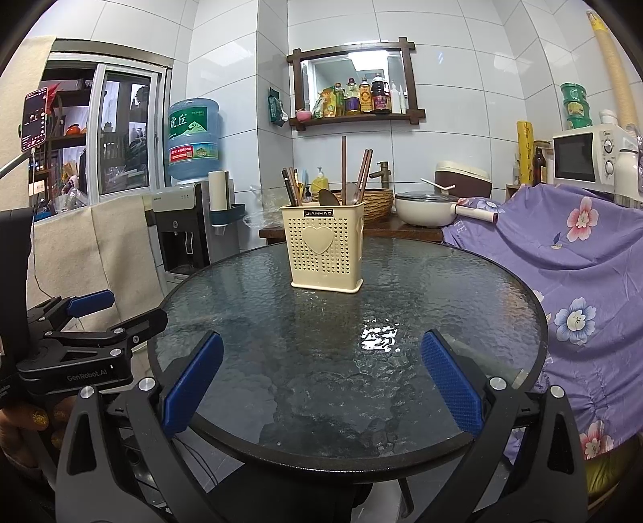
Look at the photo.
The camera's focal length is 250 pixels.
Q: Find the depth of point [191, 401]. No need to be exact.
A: About 8 cm
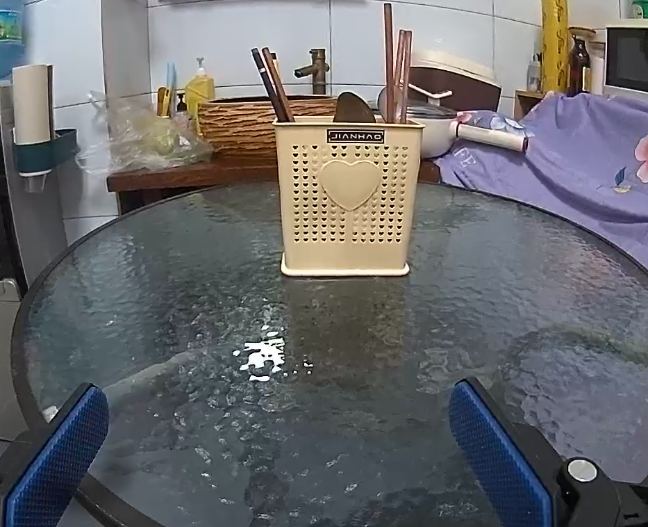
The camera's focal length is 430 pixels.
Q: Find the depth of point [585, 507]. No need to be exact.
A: About 6 cm
